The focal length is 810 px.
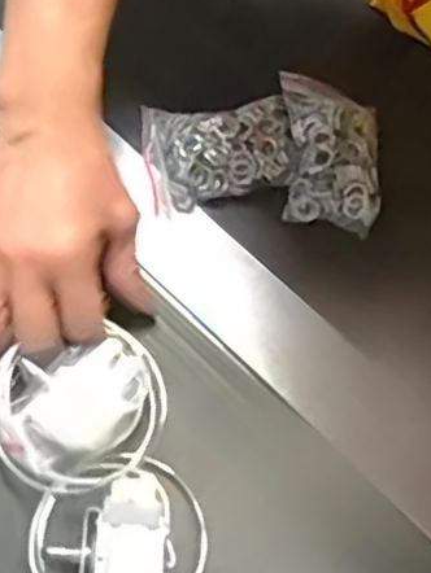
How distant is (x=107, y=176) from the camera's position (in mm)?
385

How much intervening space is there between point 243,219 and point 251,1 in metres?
0.148

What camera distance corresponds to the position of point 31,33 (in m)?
0.376

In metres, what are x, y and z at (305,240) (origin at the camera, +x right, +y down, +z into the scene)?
(0.056, -0.030, 0.512)

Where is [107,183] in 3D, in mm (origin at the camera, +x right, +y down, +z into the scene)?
(-53, -50, 385)

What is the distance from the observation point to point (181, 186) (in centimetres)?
45.4

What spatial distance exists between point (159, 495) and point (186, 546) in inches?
1.24

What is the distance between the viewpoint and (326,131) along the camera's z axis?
46.3 centimetres

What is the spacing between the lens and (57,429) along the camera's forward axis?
0.372 metres

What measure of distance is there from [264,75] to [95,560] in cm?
31.7

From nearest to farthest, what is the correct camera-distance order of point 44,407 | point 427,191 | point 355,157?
1. point 44,407
2. point 355,157
3. point 427,191

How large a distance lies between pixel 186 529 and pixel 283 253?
0.608 feet

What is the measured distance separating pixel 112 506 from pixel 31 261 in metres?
0.122

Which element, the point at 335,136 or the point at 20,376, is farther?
the point at 335,136

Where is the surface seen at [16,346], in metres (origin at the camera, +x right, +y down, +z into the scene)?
(-0.097, 0.029, 0.385)

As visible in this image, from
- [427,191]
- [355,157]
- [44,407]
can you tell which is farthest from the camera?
[427,191]

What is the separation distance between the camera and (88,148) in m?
0.385

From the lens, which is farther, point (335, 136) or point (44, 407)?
point (335, 136)

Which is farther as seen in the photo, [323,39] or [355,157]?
[323,39]

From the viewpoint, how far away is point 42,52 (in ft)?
1.227

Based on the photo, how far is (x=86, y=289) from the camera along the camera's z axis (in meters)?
0.379

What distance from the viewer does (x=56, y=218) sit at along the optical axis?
372 mm

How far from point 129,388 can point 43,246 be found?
0.258 feet
